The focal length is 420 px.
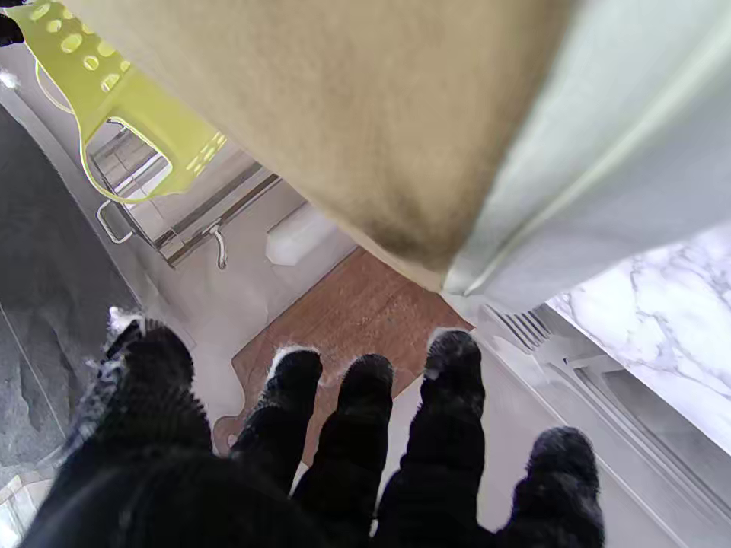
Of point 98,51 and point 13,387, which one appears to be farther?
point 13,387

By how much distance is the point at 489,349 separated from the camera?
0.461 meters

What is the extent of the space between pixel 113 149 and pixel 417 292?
53.1 cm

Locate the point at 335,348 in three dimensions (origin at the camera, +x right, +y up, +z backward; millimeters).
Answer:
(-37, -90, -494)

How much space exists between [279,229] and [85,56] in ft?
0.906

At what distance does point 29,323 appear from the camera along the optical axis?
1.790ft

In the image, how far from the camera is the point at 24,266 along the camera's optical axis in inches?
22.68

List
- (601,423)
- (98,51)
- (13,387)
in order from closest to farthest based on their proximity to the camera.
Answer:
1. (98,51)
2. (601,423)
3. (13,387)

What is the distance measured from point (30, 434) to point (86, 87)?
48.0cm

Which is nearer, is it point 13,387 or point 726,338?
point 726,338

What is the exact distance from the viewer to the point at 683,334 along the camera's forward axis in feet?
0.915

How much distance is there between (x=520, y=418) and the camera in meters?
0.448

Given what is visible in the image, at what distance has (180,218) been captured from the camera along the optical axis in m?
0.571

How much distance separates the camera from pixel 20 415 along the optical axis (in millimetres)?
507

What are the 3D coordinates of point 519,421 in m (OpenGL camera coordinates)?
(0.158, -0.153, -0.447)

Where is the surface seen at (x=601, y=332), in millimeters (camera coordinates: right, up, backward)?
(193, -49, -366)

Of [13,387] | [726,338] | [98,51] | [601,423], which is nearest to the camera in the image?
[726,338]

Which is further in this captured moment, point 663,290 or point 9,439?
point 9,439

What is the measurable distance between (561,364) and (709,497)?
0.548 feet

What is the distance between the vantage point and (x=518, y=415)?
448mm

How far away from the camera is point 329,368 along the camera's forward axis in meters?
0.488

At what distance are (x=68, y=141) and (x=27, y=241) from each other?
179 millimetres

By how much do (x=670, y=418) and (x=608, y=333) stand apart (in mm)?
137
